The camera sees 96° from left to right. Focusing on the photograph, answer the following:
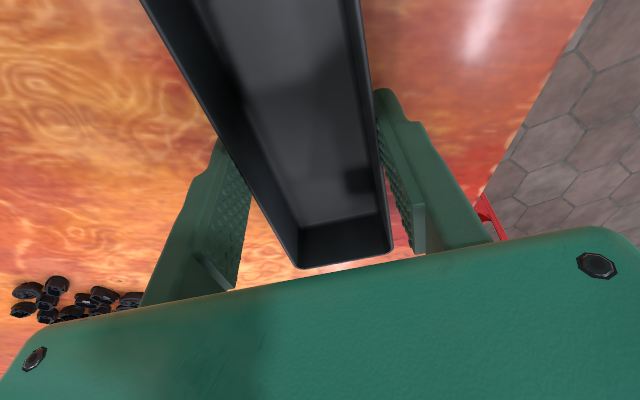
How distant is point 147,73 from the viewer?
12.4 centimetres

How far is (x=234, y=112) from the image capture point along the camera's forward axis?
0.124 m

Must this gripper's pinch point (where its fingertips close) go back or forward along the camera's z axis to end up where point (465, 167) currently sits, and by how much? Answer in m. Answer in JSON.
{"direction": "forward", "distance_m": 0.026}

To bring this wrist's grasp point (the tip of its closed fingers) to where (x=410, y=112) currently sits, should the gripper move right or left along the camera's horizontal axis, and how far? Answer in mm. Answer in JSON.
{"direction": "right", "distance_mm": 50}

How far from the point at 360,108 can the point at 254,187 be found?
61 millimetres

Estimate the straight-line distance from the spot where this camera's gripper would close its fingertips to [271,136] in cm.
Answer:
1.9

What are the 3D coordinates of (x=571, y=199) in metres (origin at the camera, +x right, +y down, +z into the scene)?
(1.072, -0.002, 1.238)

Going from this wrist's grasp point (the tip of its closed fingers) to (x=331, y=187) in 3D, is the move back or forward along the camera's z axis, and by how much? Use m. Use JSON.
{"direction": "forward", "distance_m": 0.028}

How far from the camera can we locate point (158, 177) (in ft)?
0.533

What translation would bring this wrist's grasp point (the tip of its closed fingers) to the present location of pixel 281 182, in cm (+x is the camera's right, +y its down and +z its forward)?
(-1.6, 2.8, 2.4)

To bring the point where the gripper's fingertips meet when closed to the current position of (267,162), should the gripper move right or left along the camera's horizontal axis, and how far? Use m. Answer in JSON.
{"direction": "left", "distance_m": 0.022}

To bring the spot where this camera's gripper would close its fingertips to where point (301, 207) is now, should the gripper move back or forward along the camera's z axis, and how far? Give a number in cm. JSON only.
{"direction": "forward", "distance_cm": 3.8}

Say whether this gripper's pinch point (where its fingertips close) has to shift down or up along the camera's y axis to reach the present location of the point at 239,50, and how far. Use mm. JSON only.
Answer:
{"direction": "up", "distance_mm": 22}

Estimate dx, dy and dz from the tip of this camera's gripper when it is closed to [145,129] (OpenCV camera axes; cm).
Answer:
(-7.9, 0.3, 0.1)

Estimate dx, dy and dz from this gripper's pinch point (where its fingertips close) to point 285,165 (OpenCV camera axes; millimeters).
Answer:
(-13, 19, 16)

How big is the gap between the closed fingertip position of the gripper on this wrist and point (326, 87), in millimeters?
20

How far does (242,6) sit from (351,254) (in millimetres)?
128

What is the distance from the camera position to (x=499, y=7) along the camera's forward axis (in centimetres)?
11.3

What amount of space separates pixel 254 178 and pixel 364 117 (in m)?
0.058

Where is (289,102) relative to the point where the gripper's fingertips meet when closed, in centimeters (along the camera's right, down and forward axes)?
(-0.8, -0.7, -0.8)
